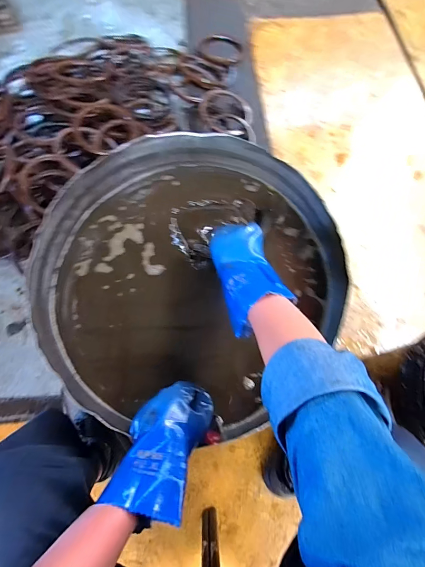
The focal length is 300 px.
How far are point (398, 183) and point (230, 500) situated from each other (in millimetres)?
1033

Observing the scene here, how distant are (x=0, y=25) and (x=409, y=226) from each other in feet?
5.953

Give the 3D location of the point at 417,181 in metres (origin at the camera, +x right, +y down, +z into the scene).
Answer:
(0.638, -0.316, 0.934)

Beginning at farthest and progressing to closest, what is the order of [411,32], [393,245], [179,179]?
[411,32] → [393,245] → [179,179]

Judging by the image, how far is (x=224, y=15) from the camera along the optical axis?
50.86 inches

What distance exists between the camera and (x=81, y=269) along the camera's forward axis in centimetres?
58.6

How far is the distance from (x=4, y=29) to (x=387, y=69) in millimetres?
1596

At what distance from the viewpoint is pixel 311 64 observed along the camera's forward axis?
3.936 feet

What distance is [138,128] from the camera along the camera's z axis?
966mm

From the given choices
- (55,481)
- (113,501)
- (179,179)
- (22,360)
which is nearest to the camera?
(113,501)

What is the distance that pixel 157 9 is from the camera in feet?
4.235

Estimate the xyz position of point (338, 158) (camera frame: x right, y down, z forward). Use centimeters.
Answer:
(43.8, -43.6, 104.4)

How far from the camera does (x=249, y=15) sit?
131.7 centimetres

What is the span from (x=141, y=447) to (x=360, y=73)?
4.700ft

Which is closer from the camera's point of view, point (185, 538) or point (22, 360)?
point (185, 538)

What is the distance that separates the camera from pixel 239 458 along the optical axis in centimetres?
75.4

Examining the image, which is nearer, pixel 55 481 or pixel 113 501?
pixel 113 501

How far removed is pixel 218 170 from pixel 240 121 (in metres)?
0.508

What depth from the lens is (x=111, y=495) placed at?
1.132 ft

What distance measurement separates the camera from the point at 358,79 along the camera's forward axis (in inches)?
44.85

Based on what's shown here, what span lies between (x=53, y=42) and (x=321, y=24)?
1.133 m

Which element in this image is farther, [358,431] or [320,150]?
[320,150]

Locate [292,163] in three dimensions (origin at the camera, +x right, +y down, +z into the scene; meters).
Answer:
(0.280, -0.420, 1.051)
